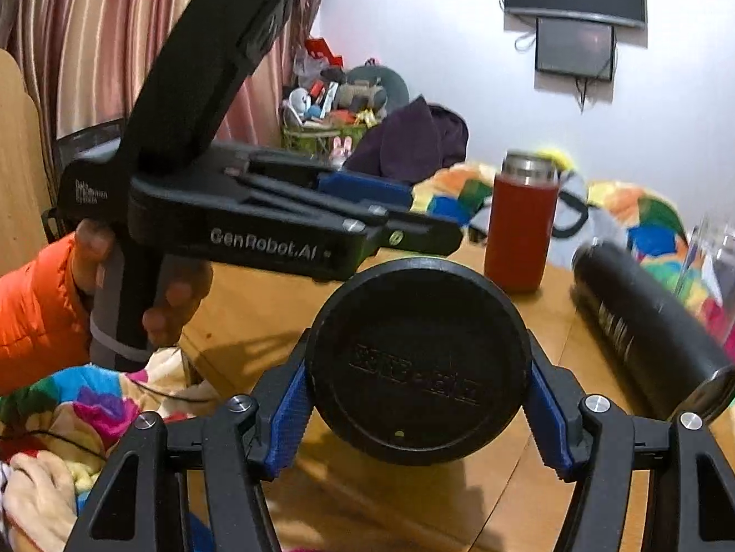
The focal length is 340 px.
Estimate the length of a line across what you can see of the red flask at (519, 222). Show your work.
Real span: about 5.8 cm
Edge pixels: (489, 218), (551, 228)
Span in pixels = sqrt((551 - 489)^2 + (228 - 218)^2) = 63 px
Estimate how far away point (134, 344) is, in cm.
12.5
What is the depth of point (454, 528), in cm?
11.7
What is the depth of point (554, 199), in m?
0.286
